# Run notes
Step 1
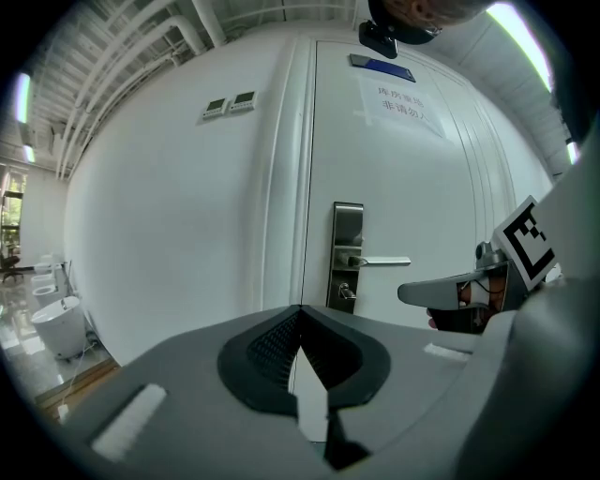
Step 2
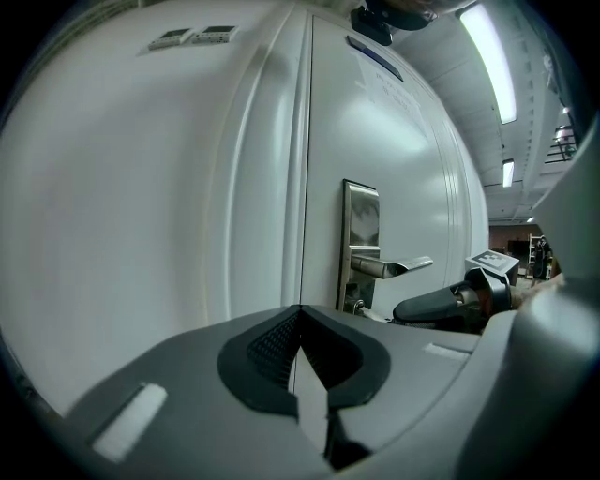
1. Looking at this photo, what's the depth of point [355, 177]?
approx. 8.1 inches
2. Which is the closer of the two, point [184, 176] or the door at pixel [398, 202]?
point [184, 176]
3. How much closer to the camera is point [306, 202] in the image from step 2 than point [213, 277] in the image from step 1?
5.8 inches
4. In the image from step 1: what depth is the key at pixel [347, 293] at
approx. 11.8 inches
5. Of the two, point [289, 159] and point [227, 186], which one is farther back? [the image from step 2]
point [289, 159]
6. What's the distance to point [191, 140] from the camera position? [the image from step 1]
approx. 13.3 inches
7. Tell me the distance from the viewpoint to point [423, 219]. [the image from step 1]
approx. 11.7 inches
